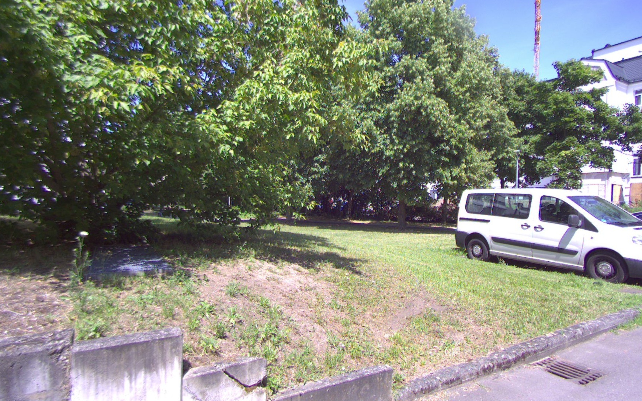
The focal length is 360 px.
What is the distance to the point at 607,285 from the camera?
6085 millimetres

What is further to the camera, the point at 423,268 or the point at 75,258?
the point at 423,268

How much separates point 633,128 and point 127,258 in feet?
79.6

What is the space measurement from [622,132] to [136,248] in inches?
951

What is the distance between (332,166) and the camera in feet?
69.7

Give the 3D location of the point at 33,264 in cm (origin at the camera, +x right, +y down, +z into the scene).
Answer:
(-281, 60, 356)

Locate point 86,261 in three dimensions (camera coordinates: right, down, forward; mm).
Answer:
(-2251, 567, 3486)

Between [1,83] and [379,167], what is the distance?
14.7 metres

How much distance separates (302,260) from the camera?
5419mm

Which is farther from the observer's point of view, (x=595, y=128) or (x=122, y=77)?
(x=595, y=128)

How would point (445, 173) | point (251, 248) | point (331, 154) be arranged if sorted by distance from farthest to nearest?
point (331, 154) → point (445, 173) → point (251, 248)

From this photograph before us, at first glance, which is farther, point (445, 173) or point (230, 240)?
point (445, 173)

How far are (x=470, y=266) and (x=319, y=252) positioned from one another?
10.6 feet

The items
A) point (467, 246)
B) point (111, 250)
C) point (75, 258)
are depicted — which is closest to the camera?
point (75, 258)

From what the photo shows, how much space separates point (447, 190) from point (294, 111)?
13.7 metres

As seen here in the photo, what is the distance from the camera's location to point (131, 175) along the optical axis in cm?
426

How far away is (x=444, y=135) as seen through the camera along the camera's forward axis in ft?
53.9

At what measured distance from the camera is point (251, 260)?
479cm

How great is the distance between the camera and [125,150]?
3.93 m

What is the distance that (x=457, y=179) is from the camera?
16570mm

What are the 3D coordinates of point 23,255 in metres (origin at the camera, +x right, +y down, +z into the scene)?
(-3.28, 0.58, 4.01)

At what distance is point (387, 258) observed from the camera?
710 centimetres

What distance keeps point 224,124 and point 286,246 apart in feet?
8.22
